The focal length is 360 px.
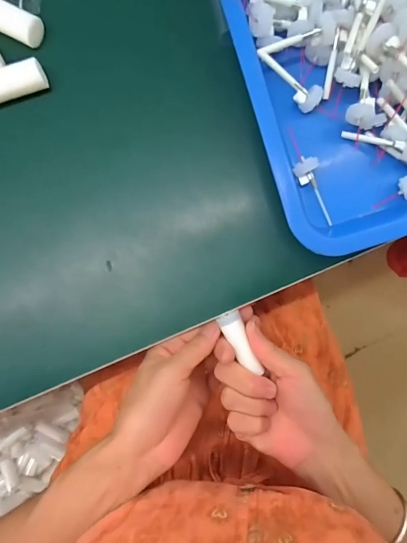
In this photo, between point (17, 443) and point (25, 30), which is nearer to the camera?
point (25, 30)

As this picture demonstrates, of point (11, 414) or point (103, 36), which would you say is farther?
point (11, 414)

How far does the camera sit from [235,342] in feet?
0.95

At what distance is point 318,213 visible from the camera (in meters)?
0.28

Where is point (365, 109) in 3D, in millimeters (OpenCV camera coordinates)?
(123, -121, 256)

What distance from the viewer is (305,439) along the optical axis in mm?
276

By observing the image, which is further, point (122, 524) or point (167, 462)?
point (167, 462)

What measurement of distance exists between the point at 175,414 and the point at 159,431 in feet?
0.05

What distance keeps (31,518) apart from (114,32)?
402 mm

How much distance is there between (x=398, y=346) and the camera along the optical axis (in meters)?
1.07

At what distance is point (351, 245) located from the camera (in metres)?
0.26

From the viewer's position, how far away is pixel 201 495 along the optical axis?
259 millimetres

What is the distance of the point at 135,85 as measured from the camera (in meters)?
0.36

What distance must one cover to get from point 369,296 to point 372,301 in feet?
0.06

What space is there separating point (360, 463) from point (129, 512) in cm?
19.0

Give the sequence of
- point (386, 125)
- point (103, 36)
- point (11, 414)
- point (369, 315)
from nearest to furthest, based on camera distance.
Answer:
point (386, 125), point (103, 36), point (11, 414), point (369, 315)

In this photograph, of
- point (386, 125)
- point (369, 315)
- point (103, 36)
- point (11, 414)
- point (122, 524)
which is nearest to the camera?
point (122, 524)

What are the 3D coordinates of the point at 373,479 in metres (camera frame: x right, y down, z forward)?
(0.147, 0.180, 0.293)

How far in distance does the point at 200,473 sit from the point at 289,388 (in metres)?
0.14

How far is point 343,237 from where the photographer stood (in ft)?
0.87

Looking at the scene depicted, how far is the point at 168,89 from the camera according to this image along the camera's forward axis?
37.6 centimetres

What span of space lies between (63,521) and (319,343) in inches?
13.35

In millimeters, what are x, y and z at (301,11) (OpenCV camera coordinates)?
(75, -195, 263)
